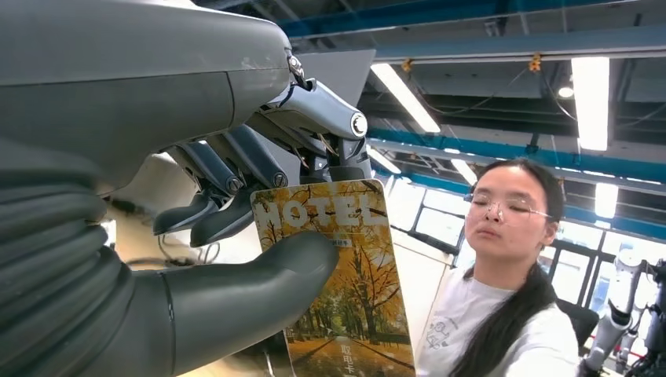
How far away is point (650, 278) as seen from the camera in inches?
66.94

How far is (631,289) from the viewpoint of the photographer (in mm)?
1664
